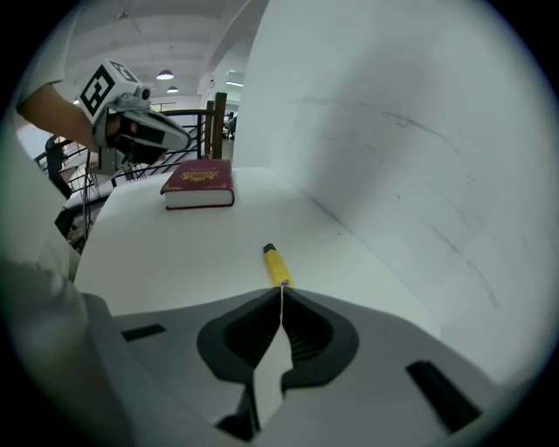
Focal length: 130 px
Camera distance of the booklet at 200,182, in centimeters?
26.8 centimeters

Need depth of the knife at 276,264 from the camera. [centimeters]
19.9 centimeters

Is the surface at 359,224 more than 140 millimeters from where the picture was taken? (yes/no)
yes

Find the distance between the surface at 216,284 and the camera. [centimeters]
16.9 centimeters

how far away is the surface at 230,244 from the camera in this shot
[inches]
8.9 inches

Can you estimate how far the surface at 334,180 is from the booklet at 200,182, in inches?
13.5 inches

